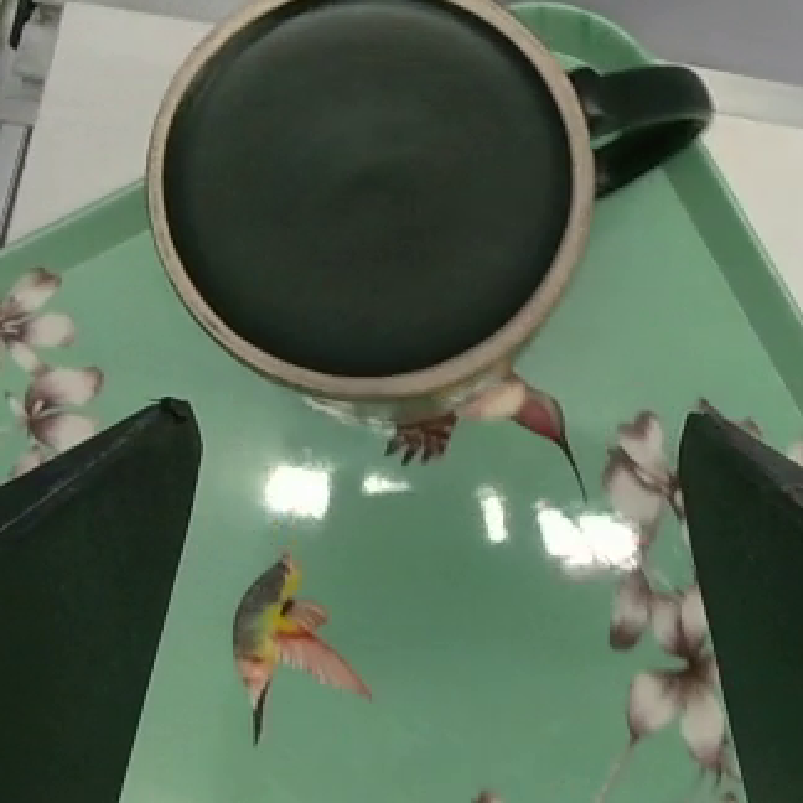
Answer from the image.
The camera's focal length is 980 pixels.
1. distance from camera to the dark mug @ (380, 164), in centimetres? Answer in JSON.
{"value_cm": 22.1}
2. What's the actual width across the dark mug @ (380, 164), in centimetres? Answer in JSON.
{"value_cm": 9.9}
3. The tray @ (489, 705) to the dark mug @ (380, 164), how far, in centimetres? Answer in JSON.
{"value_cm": 18.3}
